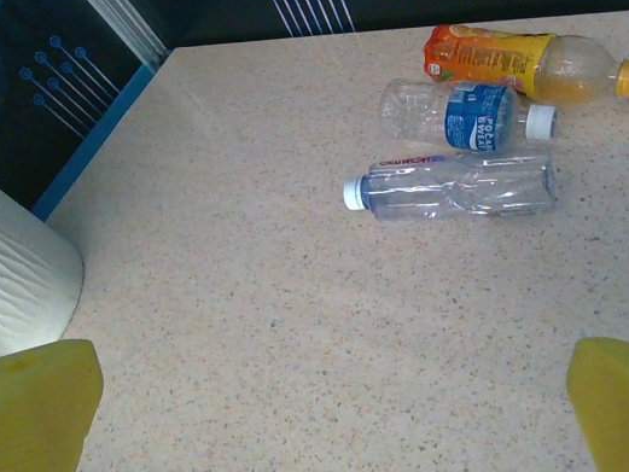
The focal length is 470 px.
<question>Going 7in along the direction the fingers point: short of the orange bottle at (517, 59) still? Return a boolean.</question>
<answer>true</answer>
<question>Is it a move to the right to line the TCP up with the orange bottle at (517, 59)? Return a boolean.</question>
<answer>true</answer>
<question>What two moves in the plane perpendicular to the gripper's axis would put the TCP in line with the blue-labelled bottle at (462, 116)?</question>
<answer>The sideways and vertical offset from the gripper's axis to the blue-labelled bottle at (462, 116) is 12.1cm to the right and 5.9cm down.</answer>
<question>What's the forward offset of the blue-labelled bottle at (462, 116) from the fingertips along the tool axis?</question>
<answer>The forward distance from the fingertips along the gripper's axis to the blue-labelled bottle at (462, 116) is 34.3cm.</answer>
